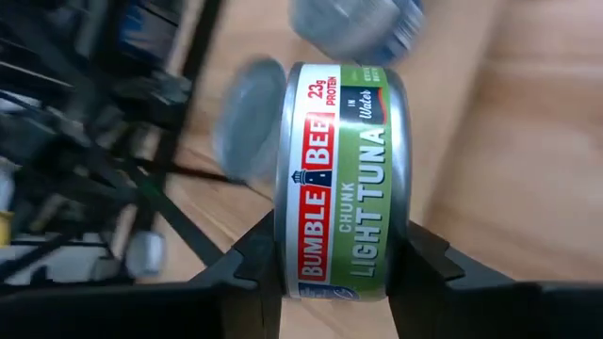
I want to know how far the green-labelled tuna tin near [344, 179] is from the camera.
Around 7.6 cm
